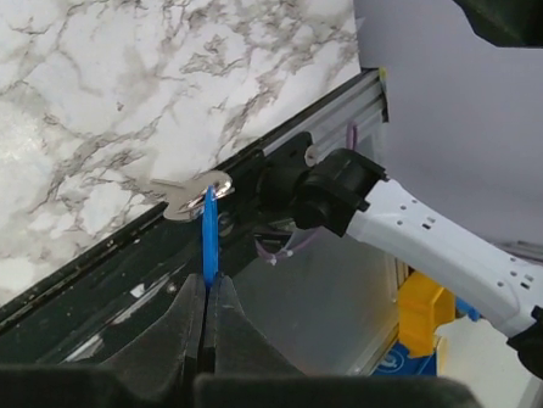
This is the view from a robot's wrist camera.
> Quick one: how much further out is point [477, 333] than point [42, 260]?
2443 mm
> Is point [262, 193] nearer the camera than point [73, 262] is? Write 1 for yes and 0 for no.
0
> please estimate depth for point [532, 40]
230 mm
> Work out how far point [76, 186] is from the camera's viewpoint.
419 mm
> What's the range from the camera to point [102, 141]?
432 mm
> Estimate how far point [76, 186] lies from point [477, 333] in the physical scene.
2897 mm
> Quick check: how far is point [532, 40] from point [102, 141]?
342 mm
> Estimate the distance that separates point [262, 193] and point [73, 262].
245 mm
